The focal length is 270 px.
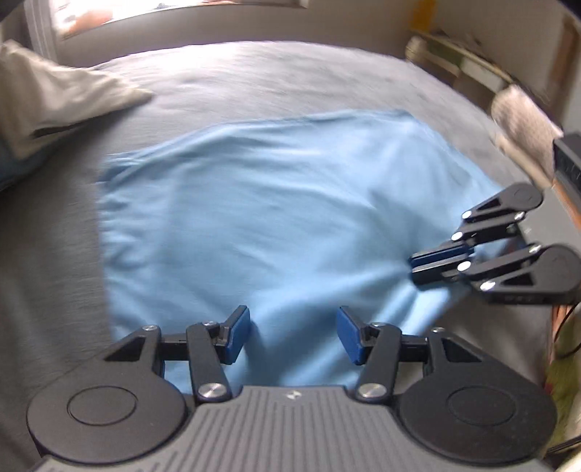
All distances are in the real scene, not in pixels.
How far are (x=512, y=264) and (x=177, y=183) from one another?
0.880ft

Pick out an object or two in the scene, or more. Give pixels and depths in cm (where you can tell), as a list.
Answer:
- shelf (472, 65): 93.9 cm
- light blue cloth (276, 203): 21.8 cm
- pale garment (55, 98)
- grey bedcover (47, 276)

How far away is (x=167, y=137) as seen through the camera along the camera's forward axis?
10.56 inches

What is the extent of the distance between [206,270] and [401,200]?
19.0 centimetres

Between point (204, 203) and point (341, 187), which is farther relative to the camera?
point (341, 187)

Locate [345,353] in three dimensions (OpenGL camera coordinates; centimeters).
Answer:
(3.2, -6.6, -15.5)

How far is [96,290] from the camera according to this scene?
15.2 cm

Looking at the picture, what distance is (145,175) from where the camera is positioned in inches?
8.53

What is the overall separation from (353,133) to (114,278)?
308 mm

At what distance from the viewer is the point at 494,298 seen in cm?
13.6

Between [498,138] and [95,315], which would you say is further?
[498,138]

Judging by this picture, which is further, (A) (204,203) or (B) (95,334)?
(A) (204,203)

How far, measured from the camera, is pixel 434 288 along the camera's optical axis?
0.602 feet

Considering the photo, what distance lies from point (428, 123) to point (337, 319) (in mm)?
424

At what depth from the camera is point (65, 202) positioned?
0.634 ft

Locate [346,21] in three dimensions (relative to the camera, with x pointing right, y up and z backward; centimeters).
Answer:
(31.9, 134.2, -117.1)

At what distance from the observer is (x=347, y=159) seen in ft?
0.903

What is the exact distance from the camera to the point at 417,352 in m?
0.087
